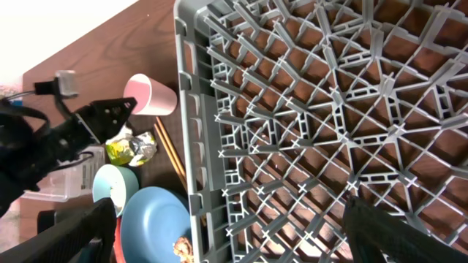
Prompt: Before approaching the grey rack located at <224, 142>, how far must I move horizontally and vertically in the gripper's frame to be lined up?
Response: Go 0.014 meters to the left and 0.125 meters down.

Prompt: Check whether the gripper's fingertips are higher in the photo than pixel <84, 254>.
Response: Yes.

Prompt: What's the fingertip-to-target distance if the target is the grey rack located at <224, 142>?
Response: Something like 0.330 meters.

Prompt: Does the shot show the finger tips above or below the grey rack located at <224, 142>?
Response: In the shot, the finger tips are below the grey rack located at <224, 142>.

